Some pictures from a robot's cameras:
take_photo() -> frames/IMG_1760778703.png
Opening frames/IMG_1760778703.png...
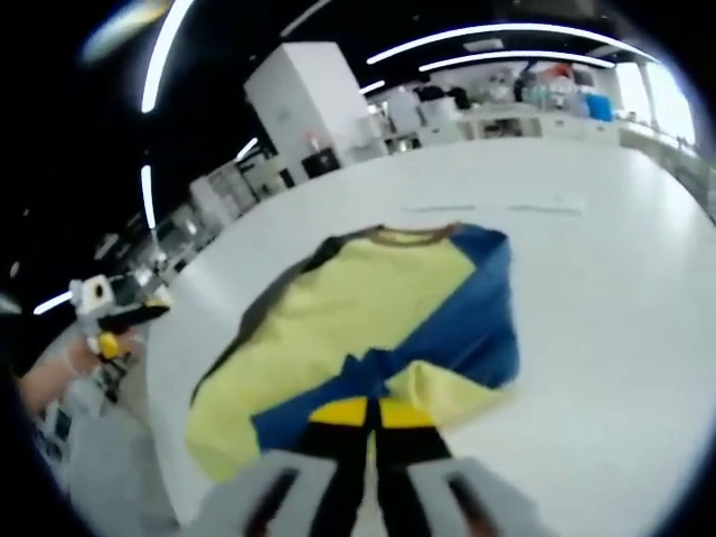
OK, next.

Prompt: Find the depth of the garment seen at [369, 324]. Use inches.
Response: Judging by eye, the garment seen at [369, 324] is 8.5 in from the camera.

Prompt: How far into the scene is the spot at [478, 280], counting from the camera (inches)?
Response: The depth of the spot at [478, 280] is 7.0 in.

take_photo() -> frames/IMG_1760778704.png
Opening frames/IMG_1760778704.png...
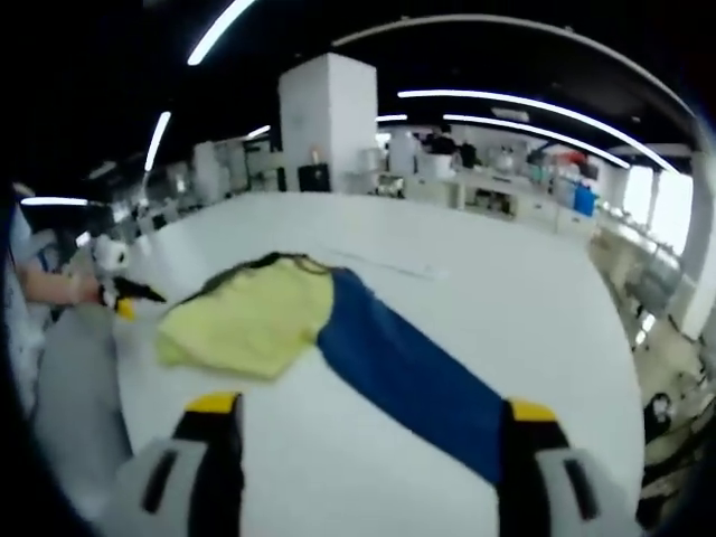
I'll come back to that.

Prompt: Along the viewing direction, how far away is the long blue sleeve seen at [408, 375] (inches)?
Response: The long blue sleeve seen at [408, 375] has a depth from the camera of 10.4 in.

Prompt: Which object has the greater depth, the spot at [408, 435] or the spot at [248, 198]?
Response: Of the spot at [408, 435] and the spot at [248, 198], the more remote from the camera is the spot at [248, 198].

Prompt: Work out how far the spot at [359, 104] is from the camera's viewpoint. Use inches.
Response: Judging by eye, the spot at [359, 104] is 98.0 in from the camera.

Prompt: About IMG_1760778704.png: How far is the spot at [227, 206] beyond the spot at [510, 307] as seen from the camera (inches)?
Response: How much farther the spot at [227, 206] is than the spot at [510, 307] from the camera: 37.5 in.

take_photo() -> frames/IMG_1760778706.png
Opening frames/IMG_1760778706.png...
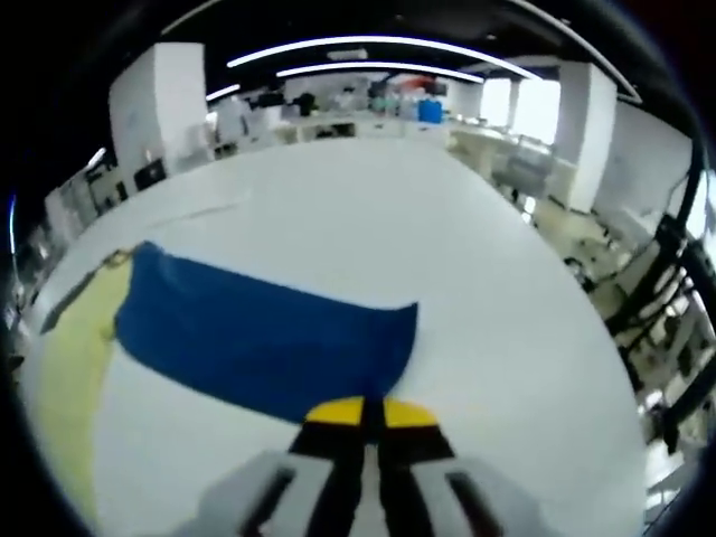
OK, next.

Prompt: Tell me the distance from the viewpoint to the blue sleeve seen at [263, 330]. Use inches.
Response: The blue sleeve seen at [263, 330] is at a depth of 6.5 in.

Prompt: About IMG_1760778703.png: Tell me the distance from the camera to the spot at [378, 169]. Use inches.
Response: From where the picture was taken, the spot at [378, 169] is about 27.4 in away.

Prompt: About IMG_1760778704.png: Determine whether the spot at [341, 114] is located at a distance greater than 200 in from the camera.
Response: No

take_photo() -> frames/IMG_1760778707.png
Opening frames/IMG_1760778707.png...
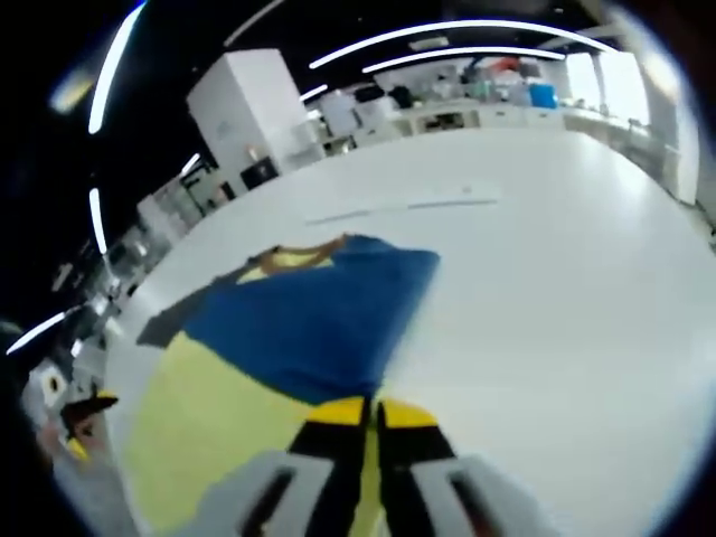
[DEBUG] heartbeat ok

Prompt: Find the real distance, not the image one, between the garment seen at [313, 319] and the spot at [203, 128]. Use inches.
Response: Straight-line distance, the garment seen at [313, 319] to the spot at [203, 128]: 140.0 in.

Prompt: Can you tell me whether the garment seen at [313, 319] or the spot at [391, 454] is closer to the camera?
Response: When the garment seen at [313, 319] and the spot at [391, 454] are compared by distance to the camera, the closer is the spot at [391, 454].

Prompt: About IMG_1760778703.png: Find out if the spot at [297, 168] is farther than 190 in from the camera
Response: No

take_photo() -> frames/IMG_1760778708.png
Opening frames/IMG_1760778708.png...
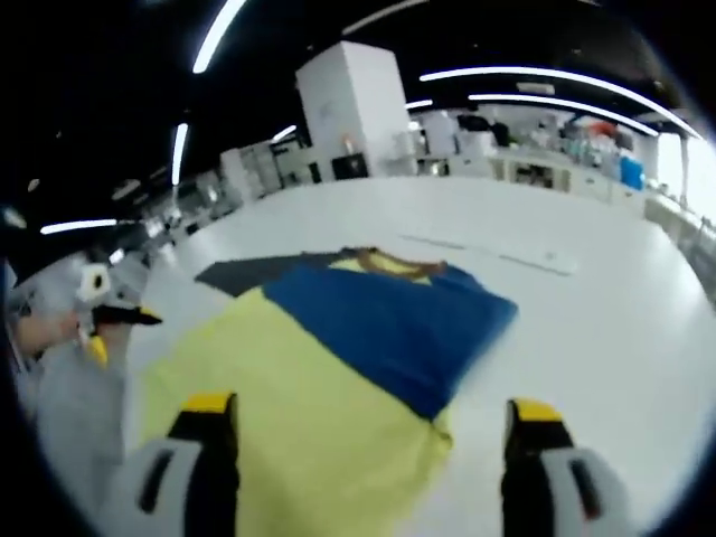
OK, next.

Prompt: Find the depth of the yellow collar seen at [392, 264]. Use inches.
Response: In this image, the depth of the yellow collar seen at [392, 264] is roughly 13.3 in.

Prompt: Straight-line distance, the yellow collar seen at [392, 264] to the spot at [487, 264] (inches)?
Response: The real-world distance between the yellow collar seen at [392, 264] and the spot at [487, 264] is approximately 5.4 in.

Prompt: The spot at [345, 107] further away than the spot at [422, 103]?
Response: No

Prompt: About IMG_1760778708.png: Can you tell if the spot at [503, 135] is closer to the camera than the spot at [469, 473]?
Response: No

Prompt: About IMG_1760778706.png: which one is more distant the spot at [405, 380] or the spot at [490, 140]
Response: Between the spot at [490, 140] and the spot at [405, 380], the one that lies farther from the camera is the spot at [490, 140].

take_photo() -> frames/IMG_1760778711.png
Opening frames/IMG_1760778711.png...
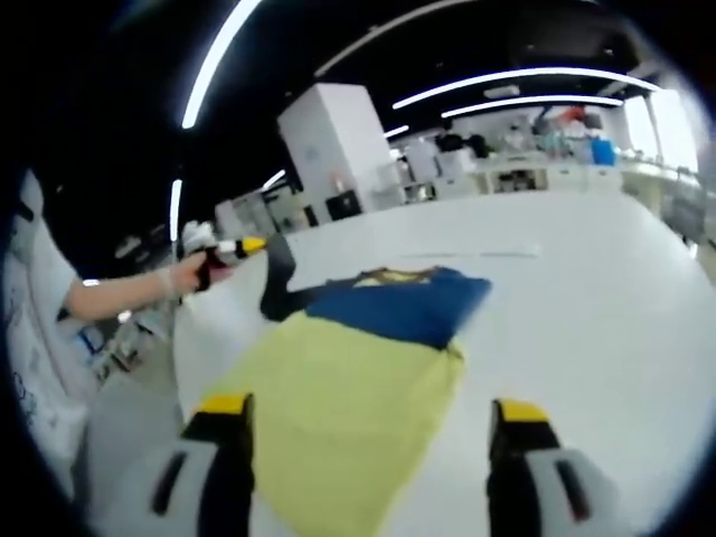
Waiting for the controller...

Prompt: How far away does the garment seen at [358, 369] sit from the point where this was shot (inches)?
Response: Along the camera's viewing axis, the garment seen at [358, 369] is 10.9 in out.

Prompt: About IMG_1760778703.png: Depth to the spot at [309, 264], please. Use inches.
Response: Relative to the camera, the spot at [309, 264] sits at a depth of 13.7 in.

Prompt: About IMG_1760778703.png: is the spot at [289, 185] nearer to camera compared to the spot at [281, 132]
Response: No

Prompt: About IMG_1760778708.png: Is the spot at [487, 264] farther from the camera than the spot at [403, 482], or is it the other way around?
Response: Between the spot at [487, 264] and the spot at [403, 482], the one lying at greater depth is the spot at [487, 264].

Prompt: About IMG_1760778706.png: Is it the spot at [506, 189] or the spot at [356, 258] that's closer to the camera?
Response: Between the spot at [356, 258] and the spot at [506, 189], the nearer to the camera turns out to be the spot at [356, 258].

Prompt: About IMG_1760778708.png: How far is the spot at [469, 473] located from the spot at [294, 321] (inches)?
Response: Straight-line distance, the spot at [469, 473] to the spot at [294, 321]: 9.4 in.

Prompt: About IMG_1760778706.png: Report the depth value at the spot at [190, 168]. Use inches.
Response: The distance from the camera to the spot at [190, 168] is 75.5 in.

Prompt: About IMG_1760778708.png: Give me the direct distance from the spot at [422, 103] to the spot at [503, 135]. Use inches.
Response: The estimated distance from the spot at [503, 135] to the spot at [422, 103] is 85.1 in.

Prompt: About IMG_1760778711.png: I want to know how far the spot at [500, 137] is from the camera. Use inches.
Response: The spot at [500, 137] is at a depth of 170.7 in.

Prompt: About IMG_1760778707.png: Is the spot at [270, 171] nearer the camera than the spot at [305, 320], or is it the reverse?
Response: Out of the spot at [270, 171] and the spot at [305, 320], closest to the camera is the spot at [305, 320].

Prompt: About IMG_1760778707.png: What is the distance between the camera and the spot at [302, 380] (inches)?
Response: The spot at [302, 380] has a depth from the camera of 6.1 in.

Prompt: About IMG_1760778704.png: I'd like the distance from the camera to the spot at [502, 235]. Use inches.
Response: The distance between the lens and the spot at [502, 235] is 24.5 in.

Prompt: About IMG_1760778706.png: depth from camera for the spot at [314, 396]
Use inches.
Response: Relative to the camera, the spot at [314, 396] sits at a depth of 5.1 in.

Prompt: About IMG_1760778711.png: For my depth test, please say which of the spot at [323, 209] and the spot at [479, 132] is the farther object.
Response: Of the spot at [323, 209] and the spot at [479, 132], the more remote from the camera is the spot at [479, 132].

